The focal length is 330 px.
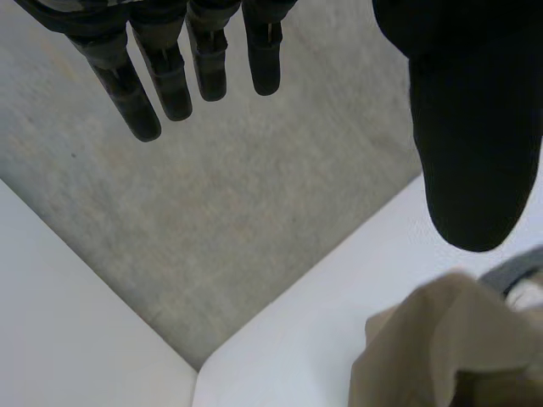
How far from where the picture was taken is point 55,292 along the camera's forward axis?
0.515m

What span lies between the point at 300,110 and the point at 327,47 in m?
0.131

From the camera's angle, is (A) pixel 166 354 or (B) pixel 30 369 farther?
(A) pixel 166 354

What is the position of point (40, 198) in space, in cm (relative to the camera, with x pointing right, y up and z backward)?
(-43.5, 1.4, -61.9)

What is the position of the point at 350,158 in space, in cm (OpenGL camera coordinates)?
(15.7, 9.7, -66.7)

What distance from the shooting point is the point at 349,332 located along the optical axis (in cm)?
43.6

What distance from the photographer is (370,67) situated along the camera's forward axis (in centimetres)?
64.8

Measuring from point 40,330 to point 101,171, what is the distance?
294 millimetres

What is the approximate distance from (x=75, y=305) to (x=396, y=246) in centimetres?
52.2

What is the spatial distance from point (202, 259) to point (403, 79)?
1.762 ft

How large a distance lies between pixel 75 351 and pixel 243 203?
0.360m

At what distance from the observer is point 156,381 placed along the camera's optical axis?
0.554 meters

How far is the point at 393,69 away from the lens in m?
0.652

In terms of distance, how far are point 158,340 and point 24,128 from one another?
466 millimetres

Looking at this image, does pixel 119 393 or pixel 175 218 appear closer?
pixel 119 393

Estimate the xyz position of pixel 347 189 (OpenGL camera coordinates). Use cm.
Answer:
(15.2, 3.4, -67.4)

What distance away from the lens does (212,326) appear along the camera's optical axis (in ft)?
2.244

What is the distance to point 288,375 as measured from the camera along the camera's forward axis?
454 mm

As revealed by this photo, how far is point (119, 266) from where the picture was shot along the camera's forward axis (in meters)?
0.653

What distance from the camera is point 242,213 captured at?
66.0 centimetres

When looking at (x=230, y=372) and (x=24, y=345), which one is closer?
(x=24, y=345)
